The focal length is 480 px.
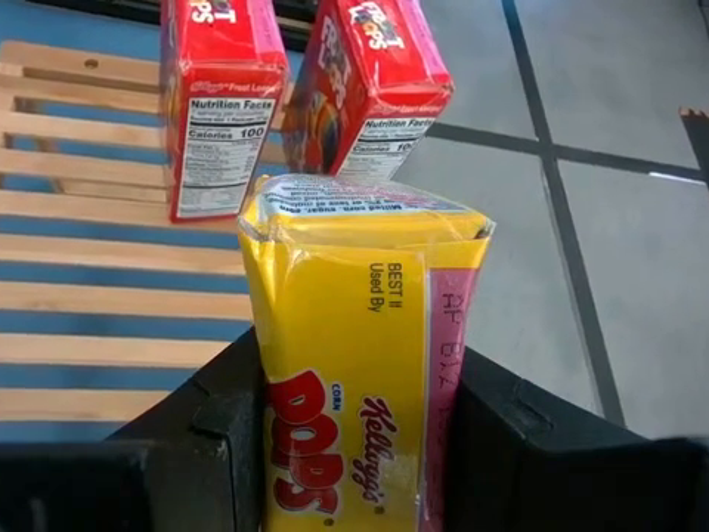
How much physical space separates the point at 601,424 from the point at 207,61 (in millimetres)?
174

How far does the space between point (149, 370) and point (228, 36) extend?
0.180 meters

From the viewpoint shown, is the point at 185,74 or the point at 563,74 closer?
the point at 185,74

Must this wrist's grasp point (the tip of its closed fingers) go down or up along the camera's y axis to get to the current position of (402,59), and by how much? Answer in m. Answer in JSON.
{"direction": "up", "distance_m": 0.107}

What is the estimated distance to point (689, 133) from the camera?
7.802 feet

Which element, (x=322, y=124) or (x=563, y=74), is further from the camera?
(x=563, y=74)

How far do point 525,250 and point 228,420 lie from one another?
1.798 m

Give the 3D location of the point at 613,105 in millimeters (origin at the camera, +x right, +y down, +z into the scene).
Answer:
(1169, -728, 2285)

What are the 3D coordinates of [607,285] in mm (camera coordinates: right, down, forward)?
(904, 71, 1820)

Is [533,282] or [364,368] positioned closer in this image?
[364,368]

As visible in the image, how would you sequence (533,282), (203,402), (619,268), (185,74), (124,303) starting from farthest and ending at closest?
(619,268), (533,282), (124,303), (185,74), (203,402)

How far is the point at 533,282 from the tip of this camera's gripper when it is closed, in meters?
1.709

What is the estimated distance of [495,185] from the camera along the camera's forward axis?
1833 millimetres

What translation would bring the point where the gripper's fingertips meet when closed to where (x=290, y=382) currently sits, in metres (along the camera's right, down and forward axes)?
(-0.009, 0.001, -0.034)

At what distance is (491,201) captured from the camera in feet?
5.884

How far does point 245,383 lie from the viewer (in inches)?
2.87

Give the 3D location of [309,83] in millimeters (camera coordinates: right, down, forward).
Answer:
(-26, -102, 265)

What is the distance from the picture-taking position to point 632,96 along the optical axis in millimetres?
2358

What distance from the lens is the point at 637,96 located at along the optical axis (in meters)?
2.371

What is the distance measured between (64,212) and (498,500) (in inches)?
10.68

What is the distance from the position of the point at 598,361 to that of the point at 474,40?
1.424 meters

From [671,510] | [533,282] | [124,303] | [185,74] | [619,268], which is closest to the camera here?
[671,510]

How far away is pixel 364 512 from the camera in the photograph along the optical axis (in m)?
0.082

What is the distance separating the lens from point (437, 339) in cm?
7.7

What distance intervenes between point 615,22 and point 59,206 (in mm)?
3023

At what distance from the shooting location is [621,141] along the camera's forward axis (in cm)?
219.4

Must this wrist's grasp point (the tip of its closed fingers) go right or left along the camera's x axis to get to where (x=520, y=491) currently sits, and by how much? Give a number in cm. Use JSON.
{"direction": "right", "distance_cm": 2.1}
